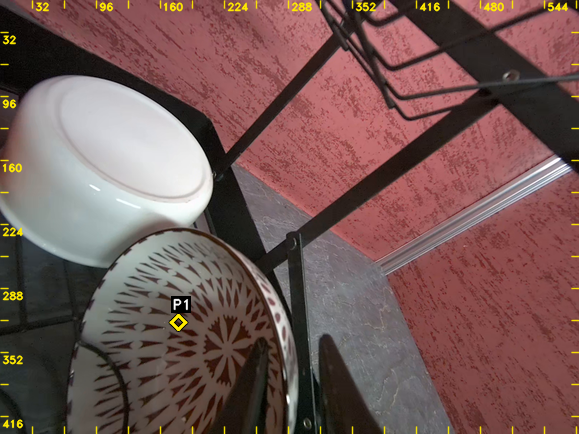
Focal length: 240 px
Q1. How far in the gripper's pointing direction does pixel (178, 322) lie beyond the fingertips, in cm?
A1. 3.3 cm

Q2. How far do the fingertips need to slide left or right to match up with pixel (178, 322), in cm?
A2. 5.9 cm to the left

